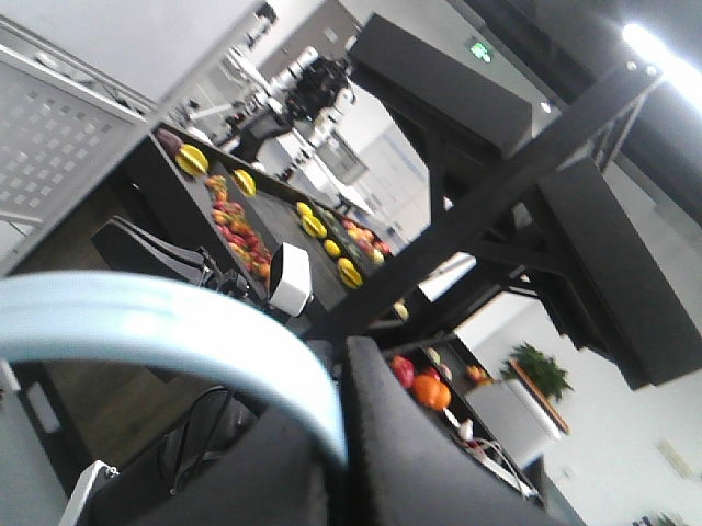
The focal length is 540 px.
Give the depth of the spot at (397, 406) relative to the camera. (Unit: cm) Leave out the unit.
8.7
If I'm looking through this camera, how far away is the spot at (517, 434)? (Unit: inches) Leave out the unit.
86.1
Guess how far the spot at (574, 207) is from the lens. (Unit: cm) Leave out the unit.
86.1
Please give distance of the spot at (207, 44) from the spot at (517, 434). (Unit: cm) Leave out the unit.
186.3
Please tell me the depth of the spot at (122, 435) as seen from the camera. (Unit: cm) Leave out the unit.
135.9
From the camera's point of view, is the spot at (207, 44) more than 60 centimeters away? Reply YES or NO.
YES
